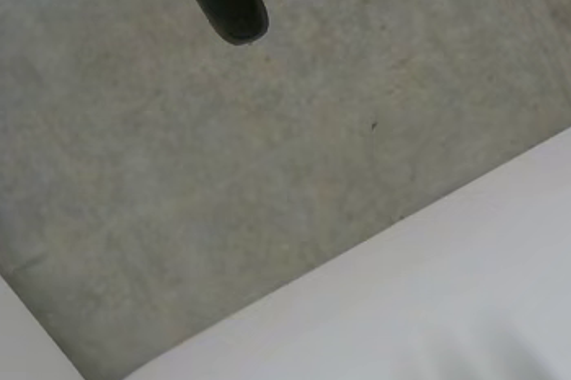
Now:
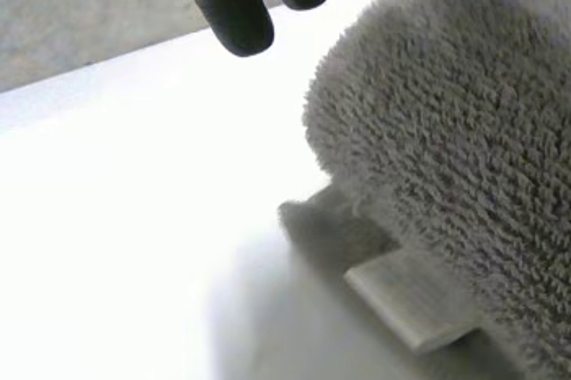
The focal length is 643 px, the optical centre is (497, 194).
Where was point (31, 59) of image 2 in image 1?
[362, 221]
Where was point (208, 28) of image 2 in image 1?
[494, 170]
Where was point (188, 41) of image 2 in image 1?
[484, 184]
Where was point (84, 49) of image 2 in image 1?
[399, 206]
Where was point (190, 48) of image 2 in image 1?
[491, 189]
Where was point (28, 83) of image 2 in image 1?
[360, 242]
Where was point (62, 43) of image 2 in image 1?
[383, 204]
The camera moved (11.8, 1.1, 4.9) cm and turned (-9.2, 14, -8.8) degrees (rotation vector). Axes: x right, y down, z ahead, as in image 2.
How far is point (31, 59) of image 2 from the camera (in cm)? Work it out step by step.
Same point in image 1: (362, 221)
Lens distortion: too large to triangulate
Estimated depth: about 55.6 cm
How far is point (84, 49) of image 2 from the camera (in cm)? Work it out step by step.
Same point in image 1: (399, 206)
Lens distortion: too large to triangulate
Estimated depth: about 57.0 cm
